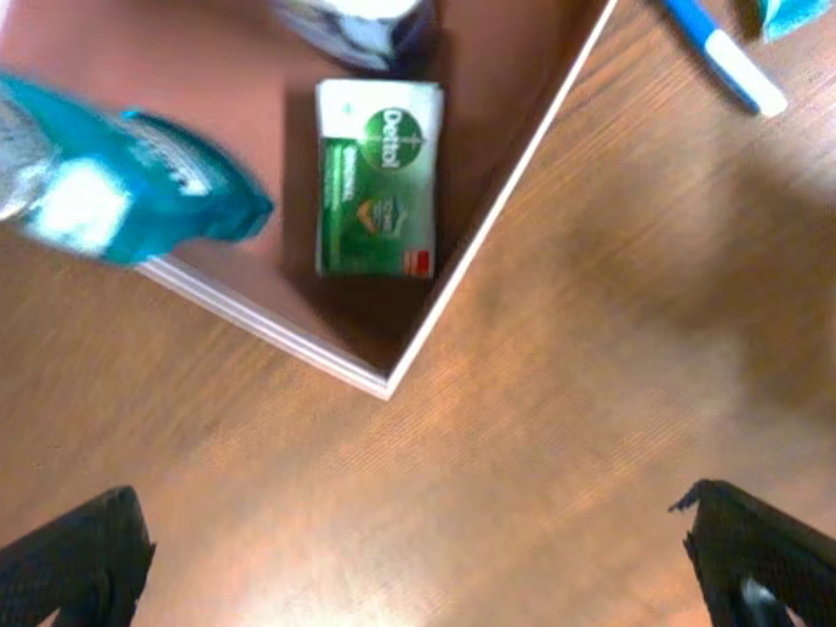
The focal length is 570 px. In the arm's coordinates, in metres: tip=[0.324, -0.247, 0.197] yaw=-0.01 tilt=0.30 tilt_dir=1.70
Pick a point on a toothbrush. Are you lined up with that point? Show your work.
Toothbrush: at (711, 40)
Spot straight below the gripper: (439, 318)
Error right in the image ≈ 0.124 m
Error up in the image ≈ 0.135 m
Image right, in the arm's axes = (cos(yaw), sin(yaw)) = (cos(-0.01), sin(-0.01)) = (1.000, -0.010)
Image up, in the arm's axes = (-sin(yaw), cos(yaw)) = (0.010, 1.000)
Move = error right · image right + error up · image up = 0.124 · (1.000, -0.010) + 0.135 · (0.010, 1.000) = (0.125, 0.134) m
Target = tip + move = (0.324, -0.247) + (0.125, 0.134) = (0.449, -0.113) m
Length of the move = √(0.125² + 0.134²) = 0.183 m
Lined up (within 0.02 m)? 0.183 ≥ 0.02, so no
